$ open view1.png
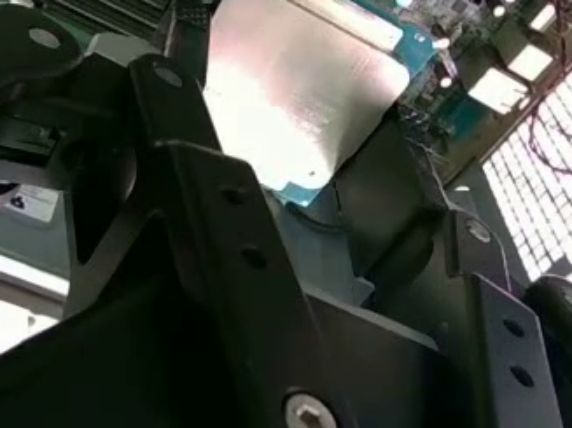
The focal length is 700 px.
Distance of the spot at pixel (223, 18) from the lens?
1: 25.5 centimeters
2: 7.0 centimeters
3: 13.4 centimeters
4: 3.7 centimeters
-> 3
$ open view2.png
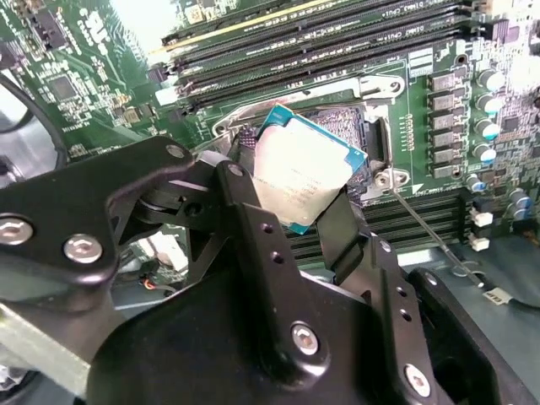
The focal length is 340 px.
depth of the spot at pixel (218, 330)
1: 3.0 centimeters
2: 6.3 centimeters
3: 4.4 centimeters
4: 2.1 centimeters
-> 2
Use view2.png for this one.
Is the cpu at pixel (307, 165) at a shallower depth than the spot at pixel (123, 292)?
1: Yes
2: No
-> 1
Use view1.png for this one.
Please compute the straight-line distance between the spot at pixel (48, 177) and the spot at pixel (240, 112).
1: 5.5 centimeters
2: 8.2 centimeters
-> 1
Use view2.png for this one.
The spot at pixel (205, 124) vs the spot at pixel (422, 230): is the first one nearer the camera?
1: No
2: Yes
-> 2
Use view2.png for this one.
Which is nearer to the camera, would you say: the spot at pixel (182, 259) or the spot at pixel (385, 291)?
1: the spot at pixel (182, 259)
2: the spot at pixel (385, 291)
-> 2
